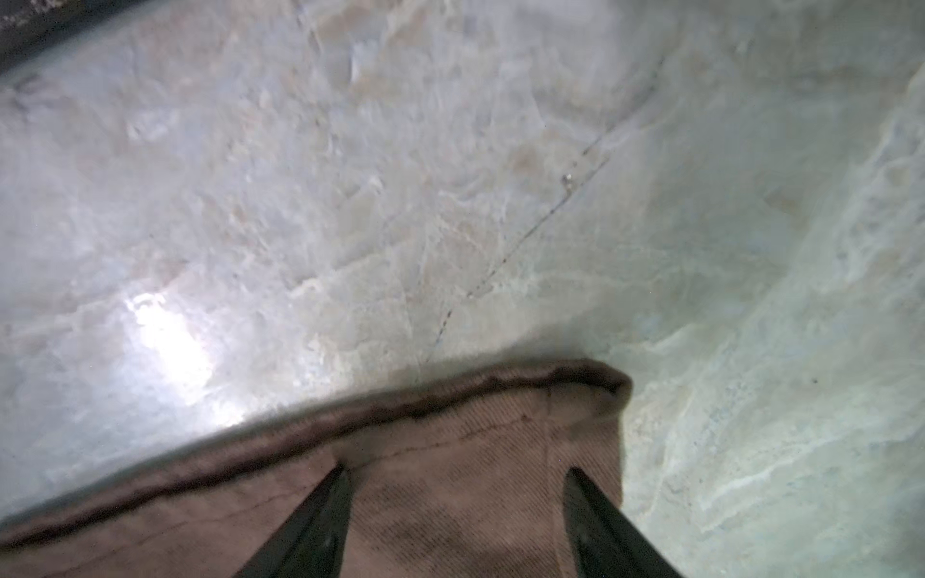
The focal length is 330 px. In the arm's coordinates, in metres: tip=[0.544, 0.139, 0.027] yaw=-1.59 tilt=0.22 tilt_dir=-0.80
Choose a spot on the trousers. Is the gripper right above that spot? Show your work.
Trousers: at (499, 430)
Spot straight below the gripper: (448, 460)
Error right in the picture ≈ 0.017 m
Error up in the picture ≈ 0.008 m
Picture right, in the arm's axes = (cos(yaw), sin(yaw)) = (cos(-1.59), sin(-1.59)) = (-0.019, -1.000)
Picture up, in the arm's axes = (-sin(yaw), cos(yaw)) = (1.000, -0.019)
Move = error right × picture right + error up × picture up = 0.017 × (-0.019, -1.000) + 0.008 × (1.000, -0.019) = (0.008, -0.017) m
New position = tip + move = (0.544, 0.139) + (0.008, -0.017) = (0.552, 0.122) m
Distance to move = √(0.008² + (-0.017)²) = 0.019 m
Lined up (within 0.02 m)? 0.019 < 0.02, so yes
